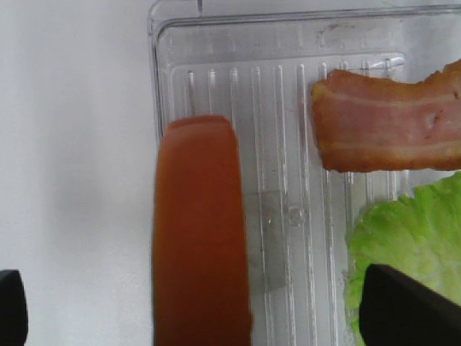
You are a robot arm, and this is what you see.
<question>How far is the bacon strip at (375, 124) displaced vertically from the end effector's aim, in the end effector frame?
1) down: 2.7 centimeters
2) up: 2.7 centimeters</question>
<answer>2</answer>
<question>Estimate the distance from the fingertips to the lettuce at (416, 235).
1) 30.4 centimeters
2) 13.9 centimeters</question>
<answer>2</answer>
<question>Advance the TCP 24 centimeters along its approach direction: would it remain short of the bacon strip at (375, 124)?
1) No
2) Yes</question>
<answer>1</answer>
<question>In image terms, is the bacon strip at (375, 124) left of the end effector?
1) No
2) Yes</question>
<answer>1</answer>
